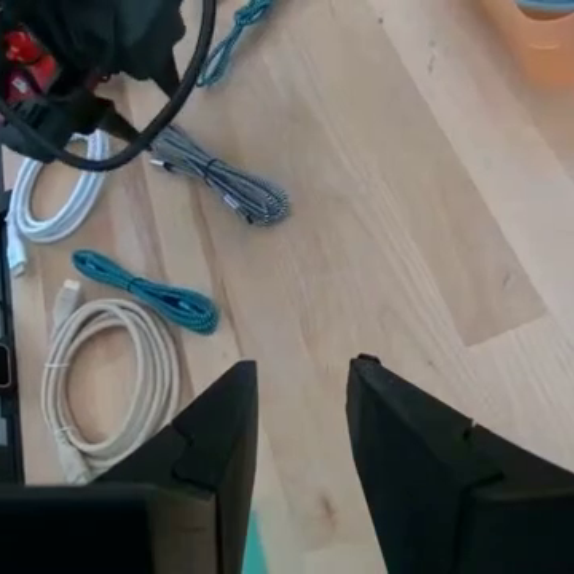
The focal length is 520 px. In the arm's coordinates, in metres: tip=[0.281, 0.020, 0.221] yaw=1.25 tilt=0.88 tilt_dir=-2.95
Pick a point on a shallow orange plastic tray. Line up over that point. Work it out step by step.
Shallow orange plastic tray: pixel (563, 47)
Spot straight below the gripper: (473, 449)
Offset right in the picture ≈ 0.085 m
Offset up in the picture ≈ 0.206 m
Picture right, in the arm's axes = (cos(yaw), sin(yaw)) = (cos(1.25), sin(1.25)) = (0.315, 0.949)
Picture up, in the arm's axes = (-sin(yaw), cos(yaw)) = (-0.949, 0.315)
Move = offset right × picture right + offset up × picture up = 0.085 × (0.315, 0.949) + 0.206 × (-0.949, 0.315) = (-0.169, 0.146) m
Goal = tip + move = (0.281, 0.020) + (-0.169, 0.146) = (0.112, 0.166) m
Length of the move = √((-0.169)² + 0.146²) = 0.223 m
Lined up before moving (within 0.02 m)? 0.223 ≥ 0.02, so no
